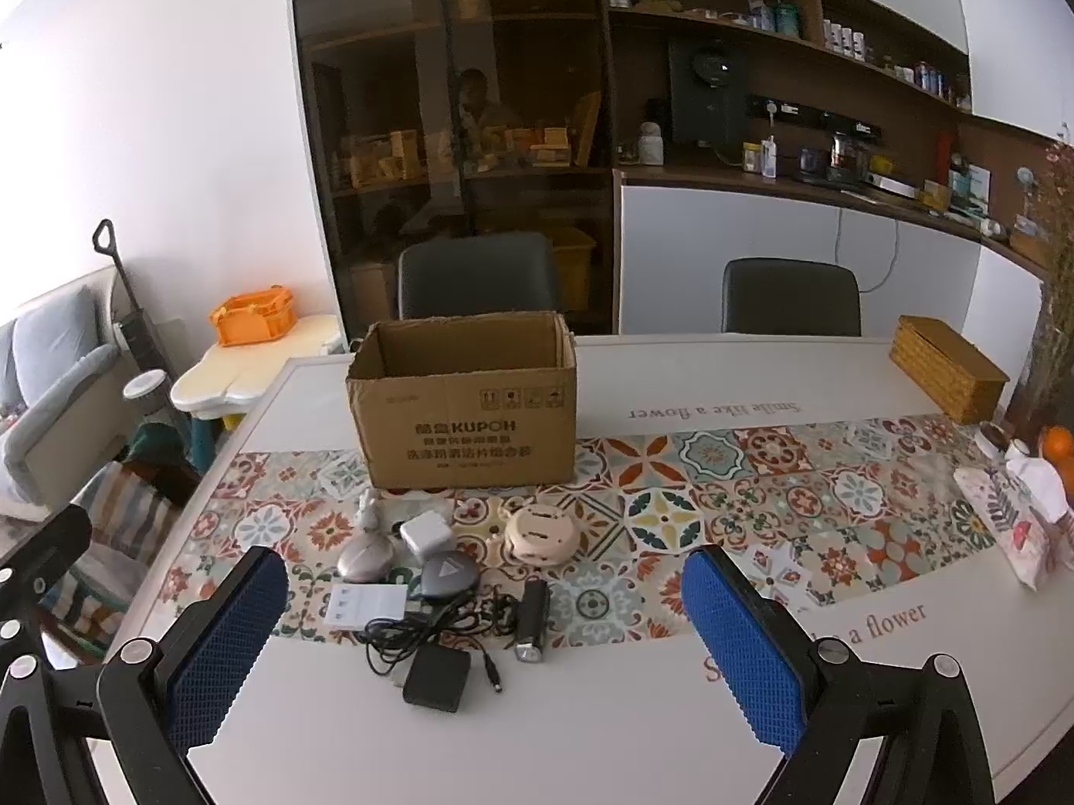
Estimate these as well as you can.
The cardboard box seen at (x=453, y=400) has a width of 22.8 cm.
